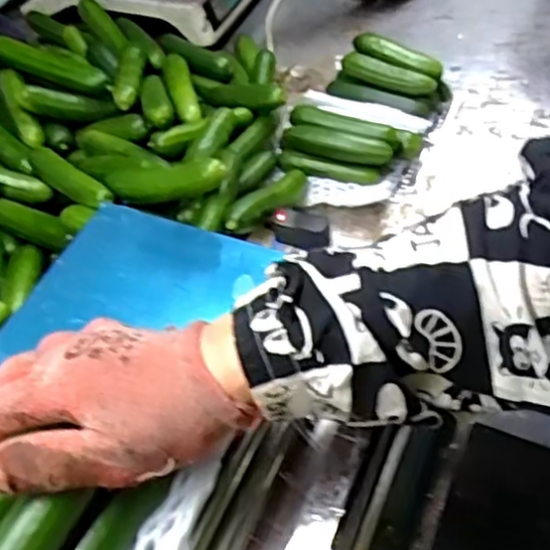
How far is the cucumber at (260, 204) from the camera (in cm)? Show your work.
Edge pixels: (223, 225), (307, 179)
Real span ≈ 9.4 cm
Apparent span = √((307 − 223)² + (225 − 179)²) = 96 px
Focal length ≈ 680 px
Distance = focal length × real span / apparent span = 680 × 9.4 / 96 = 66.6 cm
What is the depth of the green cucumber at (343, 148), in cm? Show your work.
Edge pixels: (282, 134), (391, 159)
Real span ≈ 11.9 cm
Apparent span = √((391 − 282)² + (159 − 134)²) = 112 px
Distance = focal length × real span / apparent span = 680 × 11.9 / 112 = 72.2 cm
